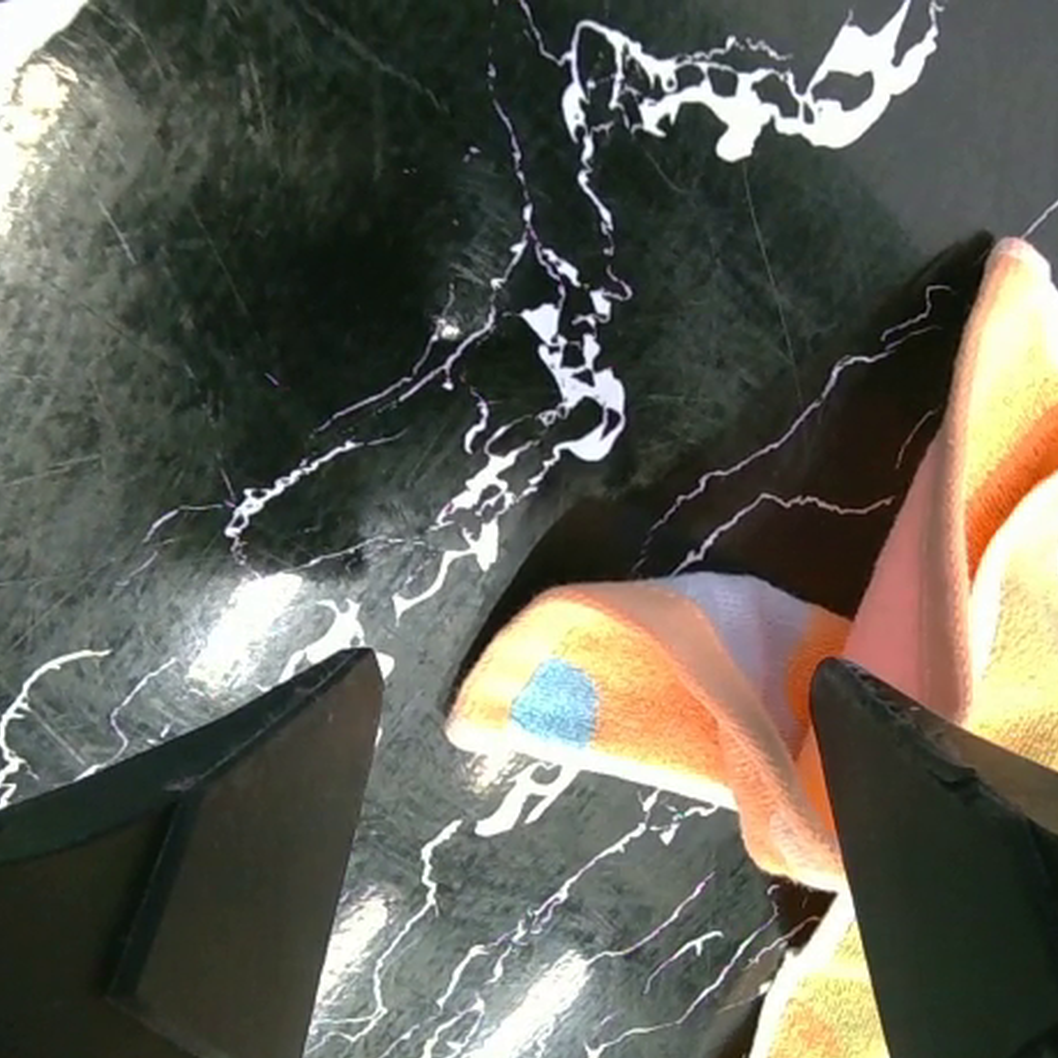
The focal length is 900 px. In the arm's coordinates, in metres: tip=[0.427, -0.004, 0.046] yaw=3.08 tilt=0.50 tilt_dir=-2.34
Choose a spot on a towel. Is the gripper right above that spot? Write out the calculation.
Towel: pixel (646, 681)
Where the gripper would land: (547, 595)
Offset right in the picture ≈ 0.020 m
Offset up in the picture ≈ -0.022 m
Picture right, in the arm's axes = (cos(yaw), sin(yaw)) = (cos(3.08), sin(3.08)) = (-0.998, 0.062)
Picture up, in the arm's axes = (-sin(yaw), cos(yaw)) = (-0.062, -0.998)
Move = offset right × picture right + offset up × picture up = 0.020 × (-0.998, 0.062) + (-0.022) × (-0.062, -0.998) = (-0.019, 0.023) m
Goal = tip + move = (0.427, -0.004) + (-0.019, 0.023) = (0.408, 0.019) m
Distance to move = √((-0.019)² + 0.023²) = 0.030 m
Lined up (within 0.02 m)? 0.030 ≥ 0.02, so no
